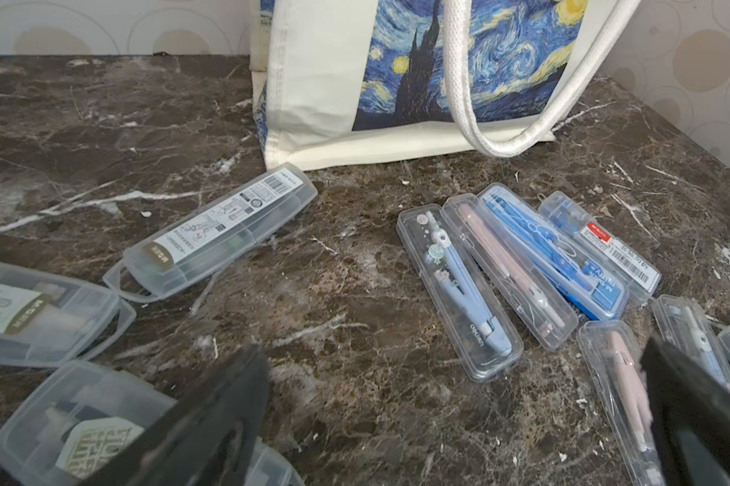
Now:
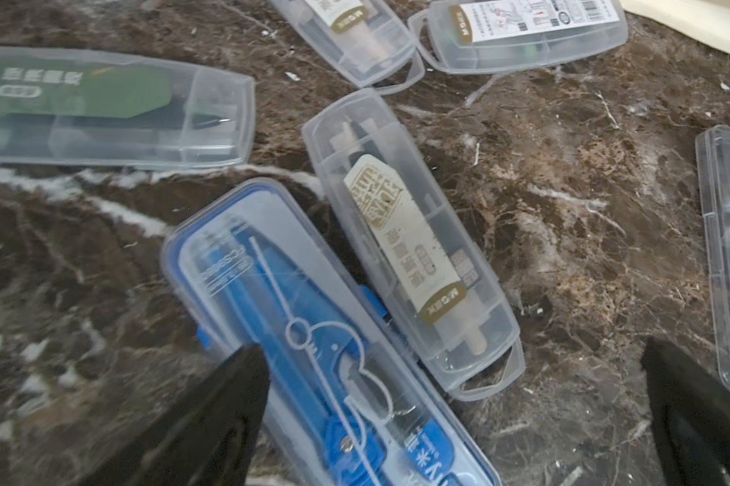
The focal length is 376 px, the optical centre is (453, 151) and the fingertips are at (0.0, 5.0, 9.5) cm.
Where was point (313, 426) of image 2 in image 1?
out of view
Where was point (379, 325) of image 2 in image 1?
out of view
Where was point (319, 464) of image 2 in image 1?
out of view
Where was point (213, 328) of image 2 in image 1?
out of view
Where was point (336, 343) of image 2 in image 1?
out of view
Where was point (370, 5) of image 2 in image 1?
[54, 288]
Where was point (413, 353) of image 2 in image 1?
out of view
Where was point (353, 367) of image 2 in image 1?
out of view
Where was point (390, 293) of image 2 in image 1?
out of view
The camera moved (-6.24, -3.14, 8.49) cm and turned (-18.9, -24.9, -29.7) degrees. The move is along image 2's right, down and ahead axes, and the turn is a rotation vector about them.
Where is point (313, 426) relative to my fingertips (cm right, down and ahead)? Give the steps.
In image 1: out of view, so can't triangulate
Estimated depth ~ 13.7 cm
Right of the camera ~ -5.1 cm
Down from the camera ~ 9.4 cm
From the fingertips = (right, down, depth) - fingertips = (-5.1, 9.4, 13.7) - (0.0, 5.0, 9.5) = (-5.1, 4.4, 4.2) cm
Between the fingers? no
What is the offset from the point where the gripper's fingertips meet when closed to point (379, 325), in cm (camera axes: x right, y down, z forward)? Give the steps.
In image 1: out of view, so can't triangulate
Estimated depth ~ 15.2 cm
Right of the camera ~ -3.0 cm
Down from the camera ~ 6.6 cm
From the fingertips = (right, down, depth) - fingertips = (-3.0, 6.6, 15.2) - (0.0, 5.0, 9.5) = (-3.0, 1.6, 5.7) cm
Between the fingers? no
